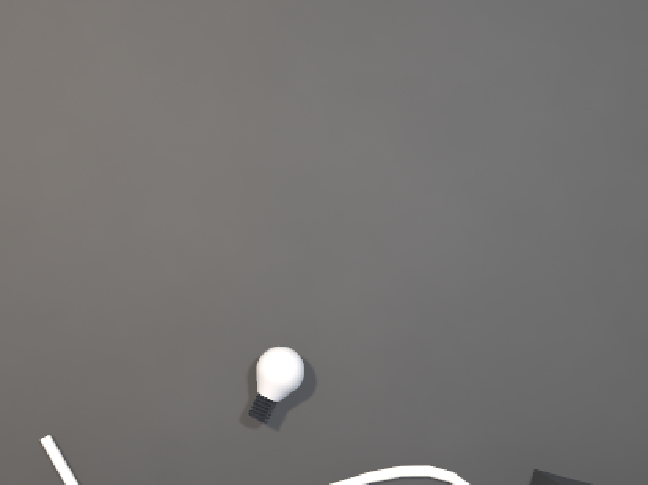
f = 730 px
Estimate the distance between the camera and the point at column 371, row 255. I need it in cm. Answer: About 45.0 cm
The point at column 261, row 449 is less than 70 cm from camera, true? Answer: Yes
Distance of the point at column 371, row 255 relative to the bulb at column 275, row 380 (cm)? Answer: About 9.9 cm
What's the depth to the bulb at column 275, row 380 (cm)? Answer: About 41.1 cm
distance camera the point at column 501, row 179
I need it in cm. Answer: About 46.0 cm
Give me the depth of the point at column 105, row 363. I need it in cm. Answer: About 43.2 cm
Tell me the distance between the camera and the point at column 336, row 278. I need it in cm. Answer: About 44.7 cm
